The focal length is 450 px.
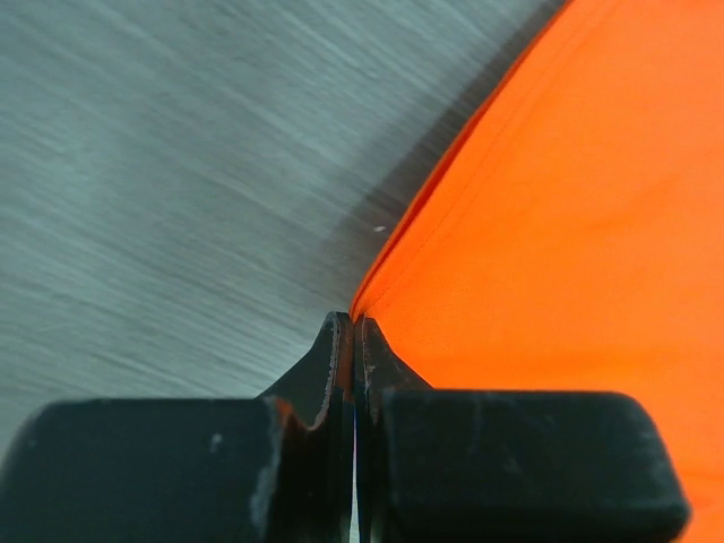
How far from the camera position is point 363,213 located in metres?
0.189

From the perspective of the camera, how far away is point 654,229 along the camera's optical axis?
211mm

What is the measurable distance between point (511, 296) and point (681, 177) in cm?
10.0

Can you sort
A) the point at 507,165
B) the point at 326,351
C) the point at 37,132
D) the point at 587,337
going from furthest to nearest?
the point at 587,337 > the point at 507,165 > the point at 37,132 > the point at 326,351

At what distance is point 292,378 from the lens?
0.091m

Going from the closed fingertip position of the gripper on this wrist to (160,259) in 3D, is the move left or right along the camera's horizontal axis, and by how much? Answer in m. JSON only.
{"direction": "left", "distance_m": 0.076}

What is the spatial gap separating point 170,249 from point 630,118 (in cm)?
20.4

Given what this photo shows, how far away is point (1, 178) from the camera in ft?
0.503

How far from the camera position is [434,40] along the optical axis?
181 millimetres

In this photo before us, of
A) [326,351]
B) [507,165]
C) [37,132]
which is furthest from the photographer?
[507,165]

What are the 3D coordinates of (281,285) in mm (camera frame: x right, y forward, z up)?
(-34, 187, -5)

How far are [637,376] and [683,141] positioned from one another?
4.68 inches

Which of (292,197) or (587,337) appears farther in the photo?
(587,337)

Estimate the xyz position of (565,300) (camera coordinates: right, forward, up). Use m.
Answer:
(0.096, 0.210, -0.012)

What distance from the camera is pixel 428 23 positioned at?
0.179m

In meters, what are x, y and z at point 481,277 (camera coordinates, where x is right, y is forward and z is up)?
(0.053, 0.198, -0.002)

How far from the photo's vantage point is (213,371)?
0.616 ft

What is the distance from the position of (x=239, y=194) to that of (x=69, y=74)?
0.069 metres

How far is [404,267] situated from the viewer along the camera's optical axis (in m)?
0.191

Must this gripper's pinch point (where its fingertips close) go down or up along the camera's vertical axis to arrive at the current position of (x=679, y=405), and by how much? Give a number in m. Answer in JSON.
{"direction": "down", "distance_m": 0.055}

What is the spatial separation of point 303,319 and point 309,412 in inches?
4.79

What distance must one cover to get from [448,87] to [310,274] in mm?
98

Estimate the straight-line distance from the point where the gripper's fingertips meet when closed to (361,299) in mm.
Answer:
40

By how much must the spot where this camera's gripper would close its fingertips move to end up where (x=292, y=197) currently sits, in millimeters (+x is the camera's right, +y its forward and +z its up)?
(-25, 31, 49)

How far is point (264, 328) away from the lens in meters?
0.189

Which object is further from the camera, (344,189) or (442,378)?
(442,378)

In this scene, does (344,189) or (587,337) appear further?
(587,337)
